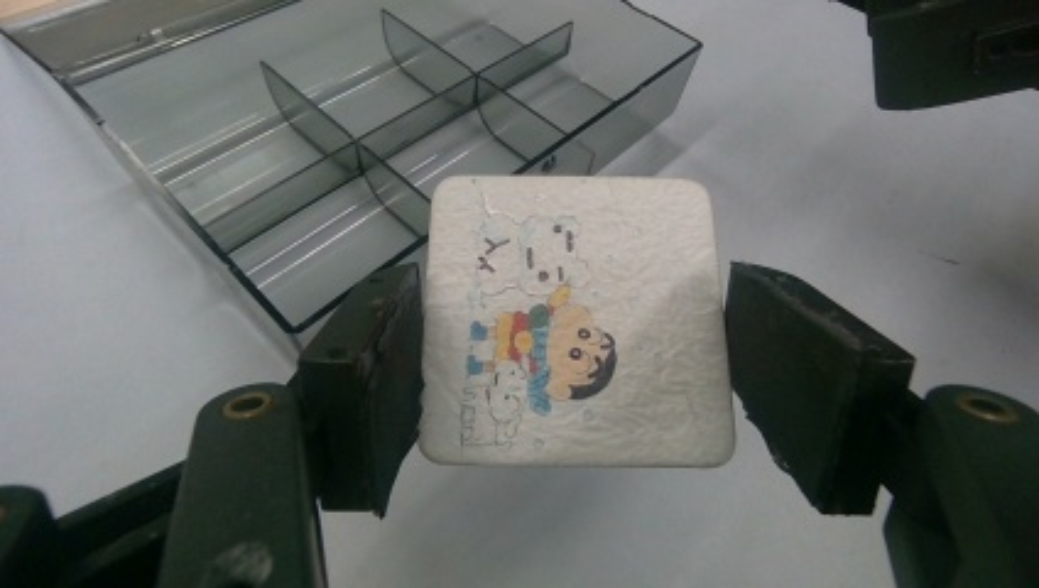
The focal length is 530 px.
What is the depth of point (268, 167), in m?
0.208
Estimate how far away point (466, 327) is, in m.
0.090
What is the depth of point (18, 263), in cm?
17.7
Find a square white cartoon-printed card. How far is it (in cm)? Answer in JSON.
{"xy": [574, 361], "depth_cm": 8.8}
